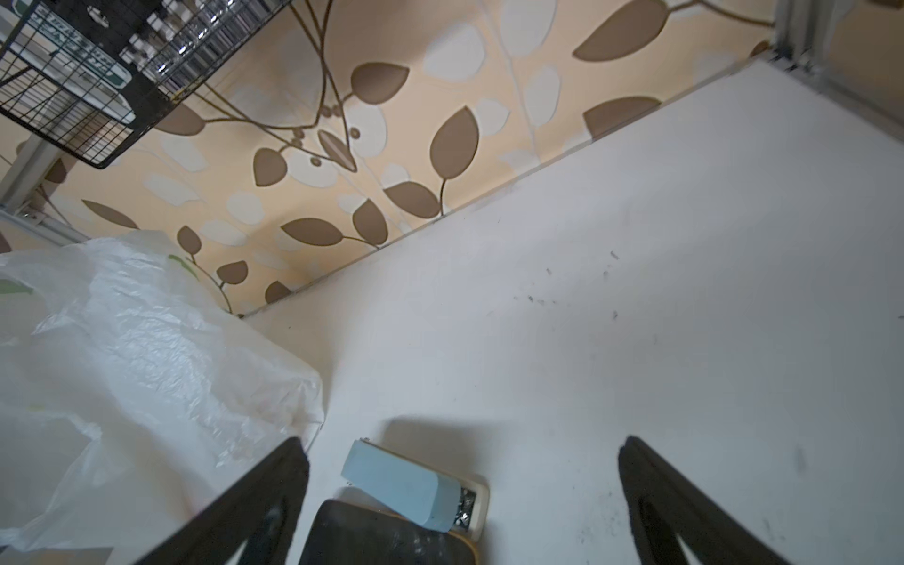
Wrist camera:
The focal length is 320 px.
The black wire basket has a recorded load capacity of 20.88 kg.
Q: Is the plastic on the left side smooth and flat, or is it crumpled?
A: The plastic on the left side is crumpled.
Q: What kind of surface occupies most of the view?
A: Most of the view is occupied by a flat white surface with some dark marks or specks on it.
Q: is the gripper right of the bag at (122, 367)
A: yes
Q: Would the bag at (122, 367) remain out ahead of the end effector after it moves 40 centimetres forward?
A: no
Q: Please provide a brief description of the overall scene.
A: A camera looks over a pale work surface set against a beige backdrop patterned with brown and white leaves. A crumpled translucent plastic bag is on the left, a black wire basket is at the upper left, and a light blue item lies near a dark object at the bottom. Two dark gripper fingers extend into the lower part of the image.
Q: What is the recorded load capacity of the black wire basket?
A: The recorded load capacity of the black wire basket is 20.88 kg.
